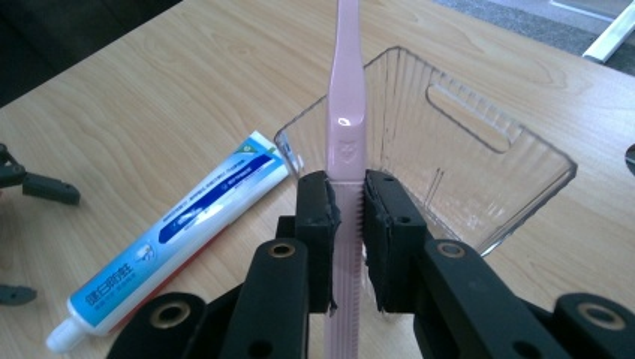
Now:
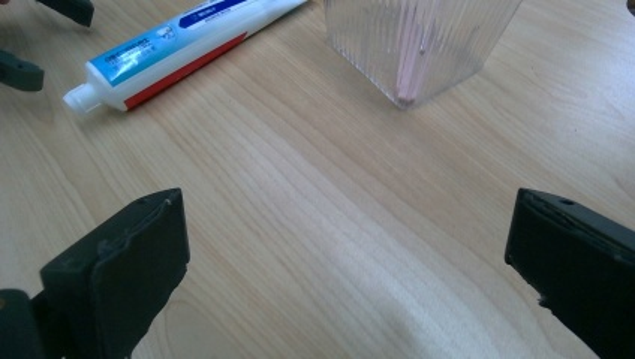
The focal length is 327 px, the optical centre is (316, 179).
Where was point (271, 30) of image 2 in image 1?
[254, 210]
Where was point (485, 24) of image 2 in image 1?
hidden
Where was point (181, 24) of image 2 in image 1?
[161, 239]
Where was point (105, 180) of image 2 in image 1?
out of view
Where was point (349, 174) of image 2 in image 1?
out of view
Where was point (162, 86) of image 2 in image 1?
[146, 300]
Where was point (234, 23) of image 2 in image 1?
[214, 222]
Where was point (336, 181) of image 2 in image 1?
out of view
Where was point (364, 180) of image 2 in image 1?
out of view
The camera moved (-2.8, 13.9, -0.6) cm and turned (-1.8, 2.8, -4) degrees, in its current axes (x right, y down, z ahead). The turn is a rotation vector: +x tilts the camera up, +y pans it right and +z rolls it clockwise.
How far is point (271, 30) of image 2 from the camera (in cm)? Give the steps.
In image 1: (254, 210)
Lens distortion: small
Corrected for the turn = (254, 210) rotated by (1.8, -2.8, 4) degrees = (236, 195)
Shift in y = 195 - 30 = 165 px
Pixels from centre = 195 - 179 = 16 px
Depth = (focal length × move down - pixels from centre × move ahead) / shift = (327 × 13.9 - 16 × (-0.6)) / 165 = (4545.3 - (-9.6)) / 165 = 4554.9 / 165 = 27.6 cm
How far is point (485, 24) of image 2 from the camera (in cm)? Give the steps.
In image 1: hidden, so can't triangulate
Depth by eye ≈ 19.2 cm
